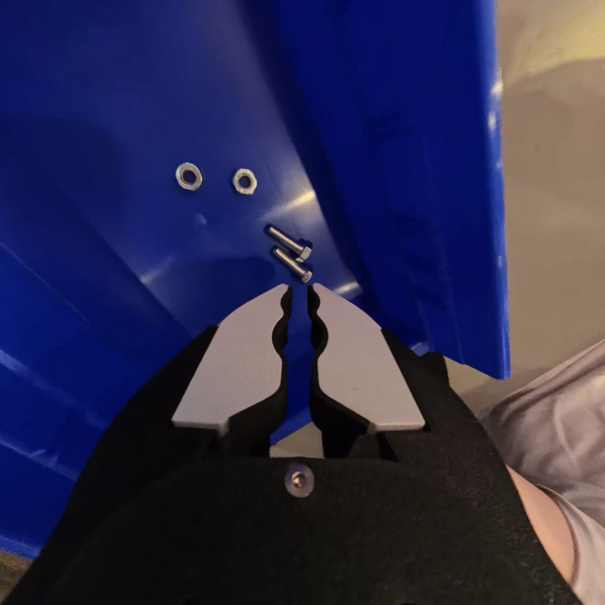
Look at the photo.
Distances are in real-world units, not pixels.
The spot at pixel column 572, row 425 to the spot at pixel column 528, row 53, how far? Say it as you would aloud.
four hundred seven millimetres
The spot at pixel column 51, row 282 or the spot at pixel column 528, row 53, which one's closer?
the spot at pixel column 51, row 282
In this picture, how far from the camera is the spot at pixel column 481, row 224? Say it as you would aloud.
ninety-eight millimetres
